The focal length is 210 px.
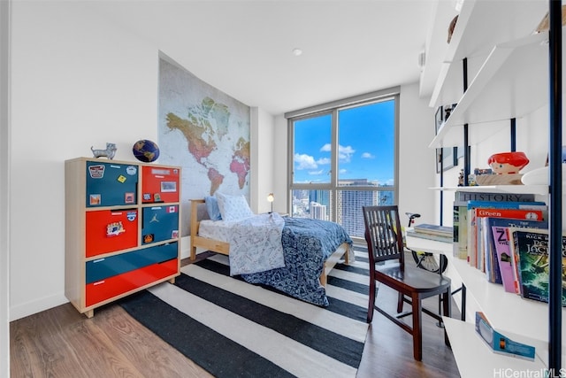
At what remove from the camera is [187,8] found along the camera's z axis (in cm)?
202

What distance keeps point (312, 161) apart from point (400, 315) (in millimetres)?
3292

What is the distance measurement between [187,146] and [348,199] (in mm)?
2992

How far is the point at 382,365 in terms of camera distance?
131 cm

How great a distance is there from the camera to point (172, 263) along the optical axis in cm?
229

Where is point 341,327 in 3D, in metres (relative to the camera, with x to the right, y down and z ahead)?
(0.45, 1.07, 1.63)

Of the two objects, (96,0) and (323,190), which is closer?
(96,0)

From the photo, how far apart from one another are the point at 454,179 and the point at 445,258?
2.74ft

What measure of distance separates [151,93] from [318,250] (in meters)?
2.69

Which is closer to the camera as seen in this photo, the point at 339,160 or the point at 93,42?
the point at 93,42

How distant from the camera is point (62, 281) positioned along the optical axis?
1925 millimetres

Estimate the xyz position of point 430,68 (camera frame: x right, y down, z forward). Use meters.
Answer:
(1.78, -1.45, 2.56)

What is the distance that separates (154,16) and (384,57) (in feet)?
8.67

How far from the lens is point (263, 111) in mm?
4535

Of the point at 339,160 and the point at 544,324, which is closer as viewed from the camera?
the point at 544,324

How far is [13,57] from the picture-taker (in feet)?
5.64

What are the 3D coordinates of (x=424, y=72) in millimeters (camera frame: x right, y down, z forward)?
(1768, -1463, 2654)

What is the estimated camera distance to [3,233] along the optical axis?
1.95 ft

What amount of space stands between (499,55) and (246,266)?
2.40 m

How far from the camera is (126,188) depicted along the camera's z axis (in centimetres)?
191

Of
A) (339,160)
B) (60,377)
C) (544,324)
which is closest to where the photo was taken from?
(544,324)

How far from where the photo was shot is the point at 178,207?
2.35 m

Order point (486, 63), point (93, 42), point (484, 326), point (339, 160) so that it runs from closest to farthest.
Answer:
point (486, 63)
point (484, 326)
point (93, 42)
point (339, 160)
